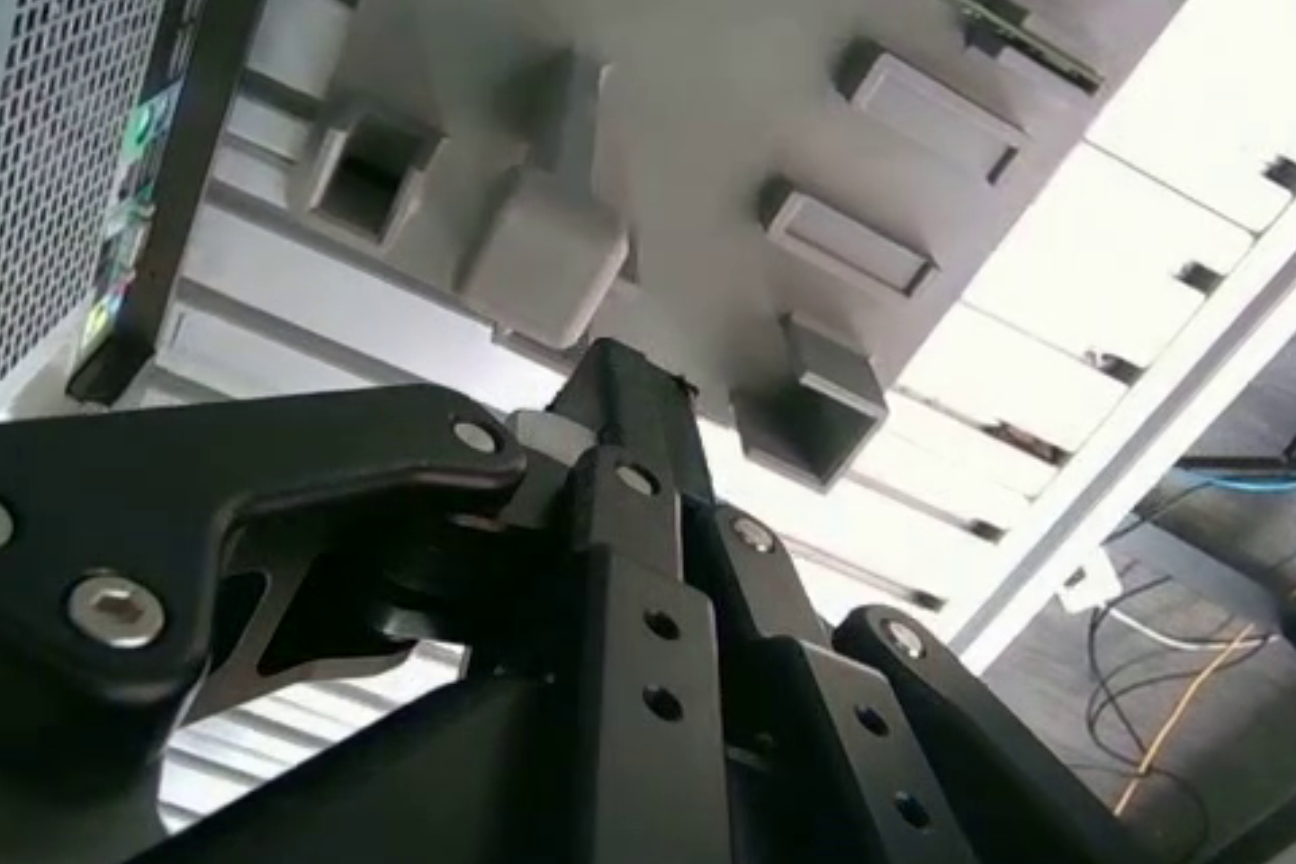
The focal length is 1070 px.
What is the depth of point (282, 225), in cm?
36.8
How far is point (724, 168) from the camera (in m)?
0.34
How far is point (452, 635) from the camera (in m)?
0.12
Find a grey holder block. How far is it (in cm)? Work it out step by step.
Location: (805, 427)
Endpoints: (768, 465), (851, 345)
Apparent size = √((851 - 768)² + (465 - 345)²) = 146 px
Actual size ≈ 5.1 cm
Distance = focal length · actual size / apparent size = 1070 · 5.1 / 146 = 37.4 cm
